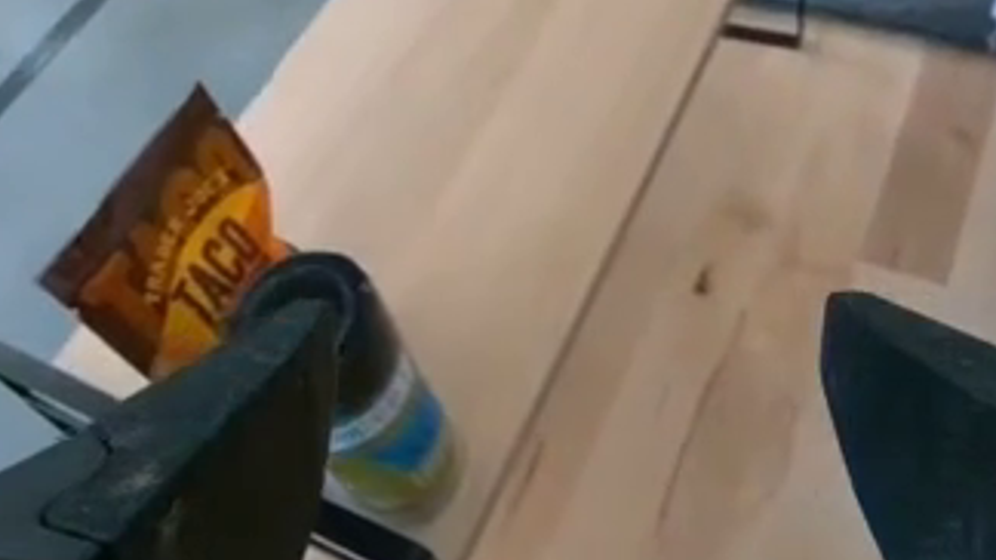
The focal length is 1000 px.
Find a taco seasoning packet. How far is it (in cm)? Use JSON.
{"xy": [173, 247], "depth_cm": 30.6}
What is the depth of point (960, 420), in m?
0.078
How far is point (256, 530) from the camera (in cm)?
8.4
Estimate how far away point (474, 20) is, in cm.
48.1
